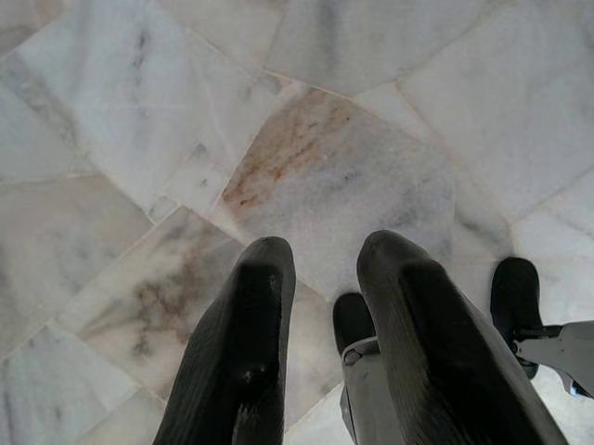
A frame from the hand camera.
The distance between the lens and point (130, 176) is 0.717 m.
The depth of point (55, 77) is 0.746 m.
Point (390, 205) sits 0.665 m from the camera.
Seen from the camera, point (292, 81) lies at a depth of 0.693 m.
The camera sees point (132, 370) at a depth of 0.700 m.
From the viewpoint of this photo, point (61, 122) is 0.739 m away.
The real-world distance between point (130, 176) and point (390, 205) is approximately 0.490 m.
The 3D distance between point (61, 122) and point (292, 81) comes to 0.466 m.
